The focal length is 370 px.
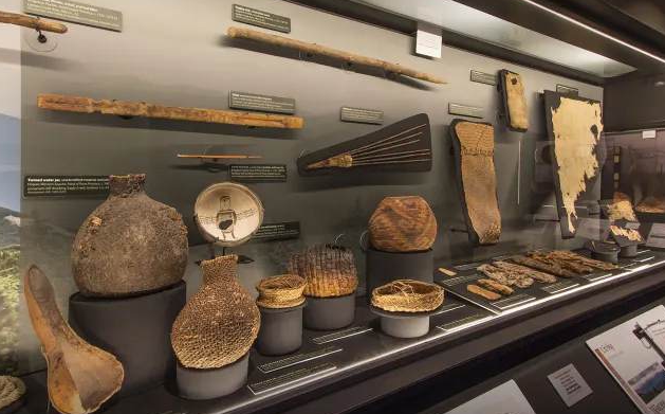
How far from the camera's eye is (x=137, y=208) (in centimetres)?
91

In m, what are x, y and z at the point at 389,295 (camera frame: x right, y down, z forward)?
(0.18, 0.28, 1.26)

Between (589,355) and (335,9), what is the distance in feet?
5.67

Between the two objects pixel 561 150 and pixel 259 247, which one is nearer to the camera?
pixel 259 247

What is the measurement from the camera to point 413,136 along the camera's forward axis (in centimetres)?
185

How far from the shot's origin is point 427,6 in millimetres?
1651

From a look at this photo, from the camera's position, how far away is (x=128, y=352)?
872 millimetres

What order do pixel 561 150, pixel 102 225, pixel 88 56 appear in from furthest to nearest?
pixel 561 150 → pixel 88 56 → pixel 102 225

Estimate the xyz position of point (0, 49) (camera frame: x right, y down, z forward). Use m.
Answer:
(-0.97, -0.46, 0.96)

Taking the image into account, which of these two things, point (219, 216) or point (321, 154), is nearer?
point (219, 216)

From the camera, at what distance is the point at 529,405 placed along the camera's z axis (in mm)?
1202

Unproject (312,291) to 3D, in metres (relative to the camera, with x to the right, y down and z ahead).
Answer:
(-0.08, 0.27, 1.27)

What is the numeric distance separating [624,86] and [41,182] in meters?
3.59

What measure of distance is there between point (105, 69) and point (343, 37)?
101cm

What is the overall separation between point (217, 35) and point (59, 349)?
3.60 ft

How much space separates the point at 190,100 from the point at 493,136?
181 centimetres

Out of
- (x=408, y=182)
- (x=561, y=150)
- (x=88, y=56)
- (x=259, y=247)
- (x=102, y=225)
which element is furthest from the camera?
(x=561, y=150)

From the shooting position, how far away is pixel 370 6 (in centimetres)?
167

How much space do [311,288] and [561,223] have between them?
1925 mm

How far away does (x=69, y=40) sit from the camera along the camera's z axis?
3.44 feet

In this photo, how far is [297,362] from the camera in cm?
107

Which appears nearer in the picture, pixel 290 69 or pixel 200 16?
pixel 200 16

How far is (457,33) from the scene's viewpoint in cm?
205
